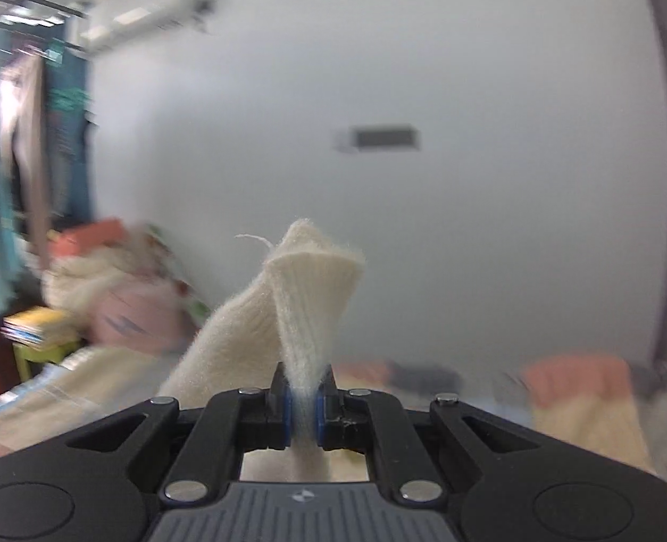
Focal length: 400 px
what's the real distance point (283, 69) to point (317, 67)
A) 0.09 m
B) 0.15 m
B
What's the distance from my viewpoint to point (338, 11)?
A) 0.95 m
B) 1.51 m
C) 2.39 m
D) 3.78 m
B
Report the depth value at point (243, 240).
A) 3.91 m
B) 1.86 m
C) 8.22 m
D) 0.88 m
B
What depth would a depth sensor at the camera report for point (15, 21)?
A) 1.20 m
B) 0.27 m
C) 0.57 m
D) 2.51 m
A
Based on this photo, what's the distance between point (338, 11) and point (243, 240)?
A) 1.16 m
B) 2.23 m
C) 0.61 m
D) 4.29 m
A
